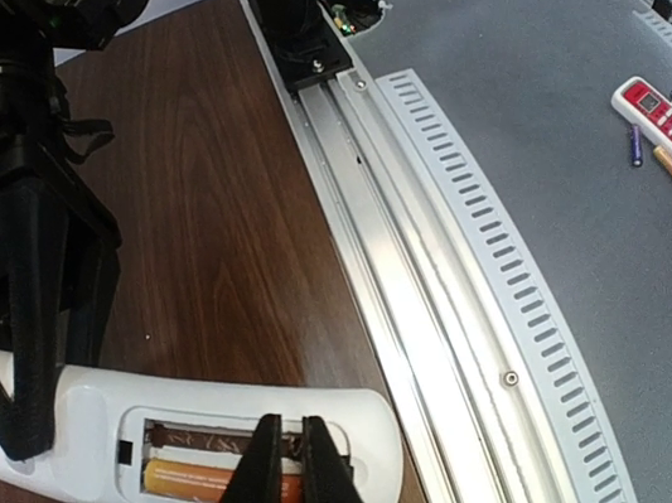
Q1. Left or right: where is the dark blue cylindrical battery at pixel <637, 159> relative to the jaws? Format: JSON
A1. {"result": "right"}

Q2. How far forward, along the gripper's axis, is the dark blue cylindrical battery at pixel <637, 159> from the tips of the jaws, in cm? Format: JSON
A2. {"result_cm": 20.6}

